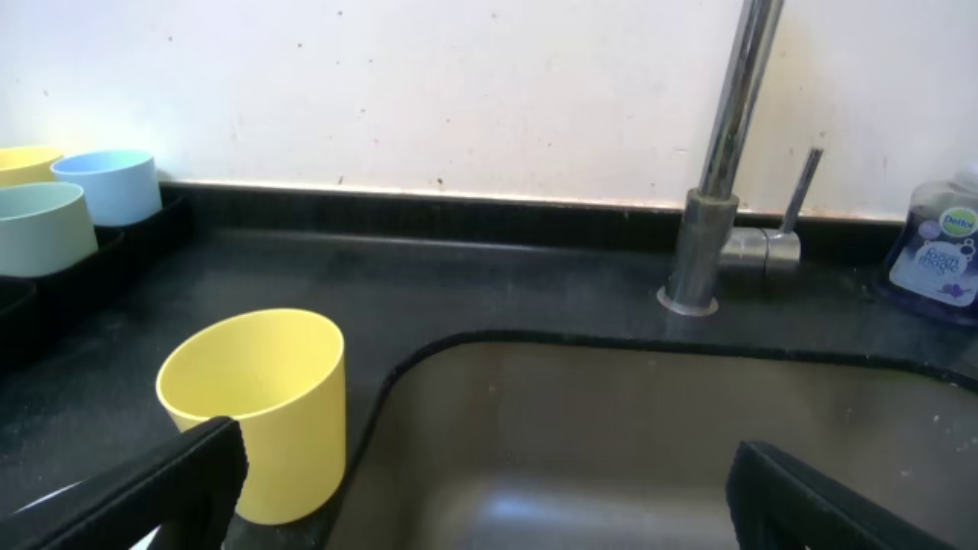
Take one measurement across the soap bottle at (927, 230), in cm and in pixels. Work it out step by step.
True span ~ 10.6 cm
Edge pixels: (927, 184), (927, 315)
Span in pixels = 315 - 184 = 131 px
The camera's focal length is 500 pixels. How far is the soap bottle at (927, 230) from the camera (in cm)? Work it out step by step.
Depth = focal length * true span / span in pixels = 500 * 10.6 / 131 = 40.5 cm
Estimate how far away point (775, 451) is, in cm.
8.6
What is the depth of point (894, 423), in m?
0.317
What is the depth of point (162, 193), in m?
0.503
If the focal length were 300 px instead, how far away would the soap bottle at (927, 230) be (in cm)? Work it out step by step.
Depth = focal length * true span / span in pixels = 300 * 10.6 / 131 = 24.3 cm
